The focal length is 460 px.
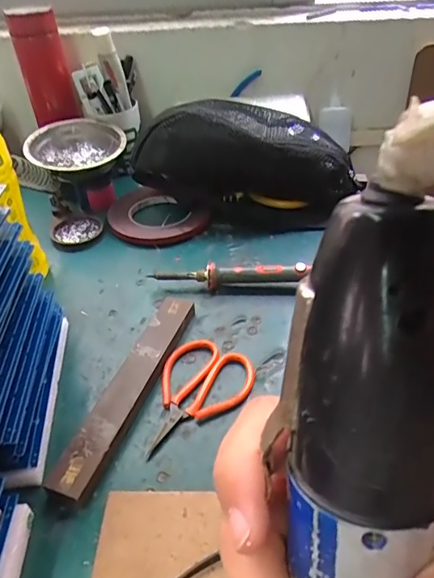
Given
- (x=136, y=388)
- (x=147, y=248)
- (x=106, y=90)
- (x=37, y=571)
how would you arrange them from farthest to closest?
(x=106, y=90), (x=147, y=248), (x=136, y=388), (x=37, y=571)

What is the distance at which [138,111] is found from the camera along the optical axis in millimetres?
659

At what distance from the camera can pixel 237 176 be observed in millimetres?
570

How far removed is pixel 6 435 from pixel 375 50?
578 mm

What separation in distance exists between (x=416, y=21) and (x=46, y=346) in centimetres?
48.6

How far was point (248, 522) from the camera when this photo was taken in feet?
0.385

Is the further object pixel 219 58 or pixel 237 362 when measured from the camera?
pixel 219 58

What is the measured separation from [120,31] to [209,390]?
54.2 cm

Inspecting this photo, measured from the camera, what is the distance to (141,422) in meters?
0.370

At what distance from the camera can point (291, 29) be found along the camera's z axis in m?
0.574

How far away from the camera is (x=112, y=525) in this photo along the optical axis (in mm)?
307

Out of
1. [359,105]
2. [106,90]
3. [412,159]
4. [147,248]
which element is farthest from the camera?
[359,105]

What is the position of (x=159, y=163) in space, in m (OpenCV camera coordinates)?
(-0.071, -0.155, 0.562)

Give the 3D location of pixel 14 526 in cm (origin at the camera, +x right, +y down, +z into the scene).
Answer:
(-13.3, 15.6, 30.0)

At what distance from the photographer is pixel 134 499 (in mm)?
320

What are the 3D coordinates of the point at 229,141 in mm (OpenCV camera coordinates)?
(14, -170, 526)

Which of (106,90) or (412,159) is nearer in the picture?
(412,159)

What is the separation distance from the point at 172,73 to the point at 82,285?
37.1 centimetres

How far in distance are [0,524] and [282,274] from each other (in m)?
0.320

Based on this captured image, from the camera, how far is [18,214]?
46.1cm

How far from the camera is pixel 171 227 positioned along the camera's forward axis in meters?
0.564

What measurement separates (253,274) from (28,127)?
1.541ft
